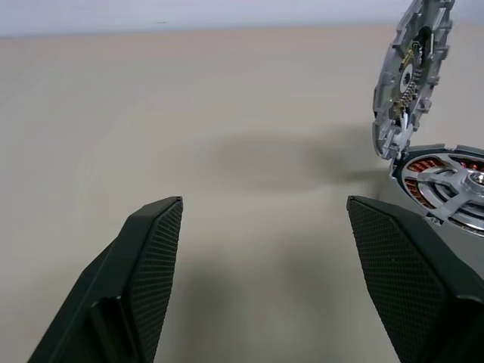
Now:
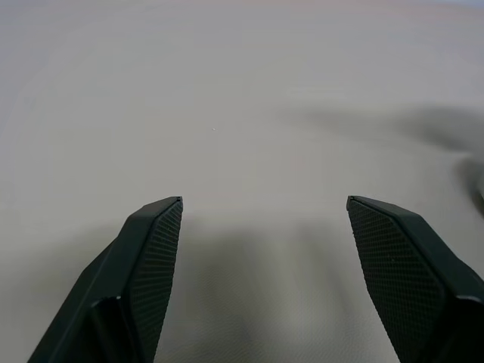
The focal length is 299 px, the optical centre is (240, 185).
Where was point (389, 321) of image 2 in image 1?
on the gripper
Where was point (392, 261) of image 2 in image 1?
on the gripper
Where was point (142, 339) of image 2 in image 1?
on the gripper
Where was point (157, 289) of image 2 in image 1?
on the gripper
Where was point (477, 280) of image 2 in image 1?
on the gripper
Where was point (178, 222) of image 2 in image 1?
on the gripper
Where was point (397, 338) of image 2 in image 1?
on the gripper
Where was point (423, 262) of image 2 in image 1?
on the gripper
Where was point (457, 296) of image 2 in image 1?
on the gripper
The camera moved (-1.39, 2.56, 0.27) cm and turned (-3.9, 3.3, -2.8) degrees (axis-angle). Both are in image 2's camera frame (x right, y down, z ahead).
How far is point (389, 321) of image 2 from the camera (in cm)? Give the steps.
In image 1: it moves with the camera, so can't triangulate
Depth: about 7.5 cm
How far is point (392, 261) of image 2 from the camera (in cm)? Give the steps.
In image 1: it moves with the camera, so can't triangulate
Depth: about 7.3 cm
